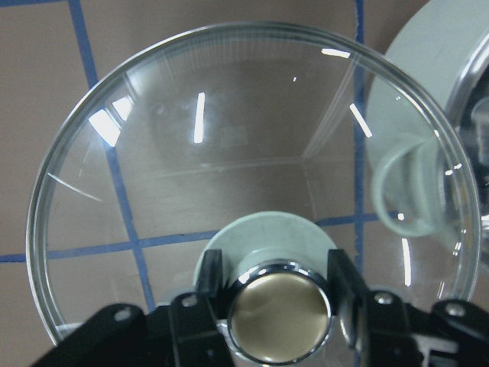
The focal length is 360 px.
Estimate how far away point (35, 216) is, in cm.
18.3
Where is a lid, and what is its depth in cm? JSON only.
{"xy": [228, 122], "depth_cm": 34.1}
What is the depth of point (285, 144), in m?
0.358
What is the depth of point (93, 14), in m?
0.303
